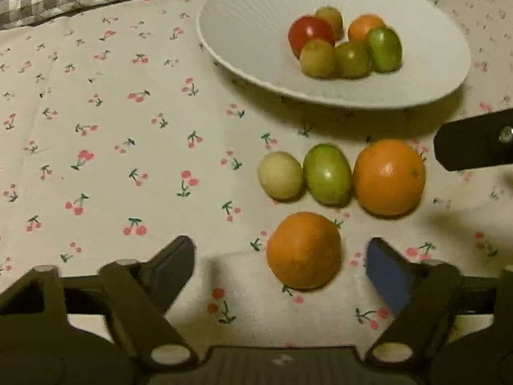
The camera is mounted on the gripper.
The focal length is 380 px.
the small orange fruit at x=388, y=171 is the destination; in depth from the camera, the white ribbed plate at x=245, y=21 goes closer
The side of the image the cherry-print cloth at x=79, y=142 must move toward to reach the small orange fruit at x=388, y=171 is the right.
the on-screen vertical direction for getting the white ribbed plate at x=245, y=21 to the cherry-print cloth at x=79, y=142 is down
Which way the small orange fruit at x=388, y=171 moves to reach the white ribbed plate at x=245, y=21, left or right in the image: left.
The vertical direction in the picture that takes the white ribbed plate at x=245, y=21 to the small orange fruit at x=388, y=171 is down.
